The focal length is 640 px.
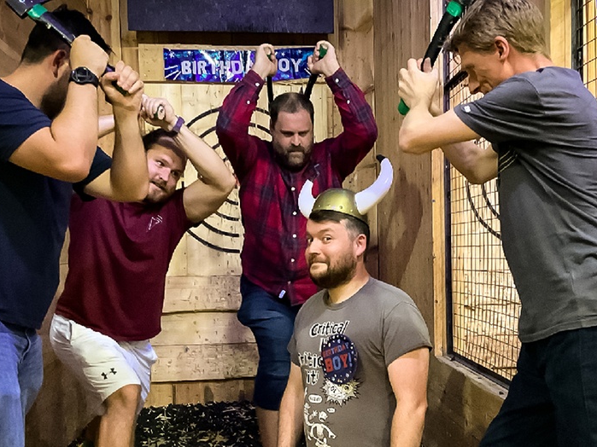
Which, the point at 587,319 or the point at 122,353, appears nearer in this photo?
the point at 587,319

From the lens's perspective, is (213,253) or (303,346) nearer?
(303,346)

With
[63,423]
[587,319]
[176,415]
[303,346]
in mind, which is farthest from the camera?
[176,415]

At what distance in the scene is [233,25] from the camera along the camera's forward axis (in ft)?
14.5

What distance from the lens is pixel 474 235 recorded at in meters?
2.91

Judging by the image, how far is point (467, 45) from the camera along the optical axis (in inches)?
65.7

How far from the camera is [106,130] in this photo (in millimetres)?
2710

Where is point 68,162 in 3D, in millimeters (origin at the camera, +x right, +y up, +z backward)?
(-548, 146, -1540)

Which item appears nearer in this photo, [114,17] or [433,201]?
[433,201]

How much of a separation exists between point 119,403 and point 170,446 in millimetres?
1291

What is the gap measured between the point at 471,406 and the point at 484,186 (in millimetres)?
965

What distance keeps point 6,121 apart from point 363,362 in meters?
1.27

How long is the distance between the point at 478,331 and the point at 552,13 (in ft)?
4.68

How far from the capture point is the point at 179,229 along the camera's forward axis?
9.33 feet

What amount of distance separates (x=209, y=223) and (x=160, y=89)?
39.4 inches

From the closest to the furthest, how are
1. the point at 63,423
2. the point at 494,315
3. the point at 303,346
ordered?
the point at 303,346
the point at 494,315
the point at 63,423

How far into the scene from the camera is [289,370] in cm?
294

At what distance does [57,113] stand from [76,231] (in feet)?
3.13

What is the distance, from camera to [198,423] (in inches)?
158

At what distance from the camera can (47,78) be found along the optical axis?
178 centimetres

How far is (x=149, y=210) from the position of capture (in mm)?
2792

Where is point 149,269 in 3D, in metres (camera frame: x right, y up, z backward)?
(-0.62, -0.20, -2.69)

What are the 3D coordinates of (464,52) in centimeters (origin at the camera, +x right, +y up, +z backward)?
(45, 46, -170)
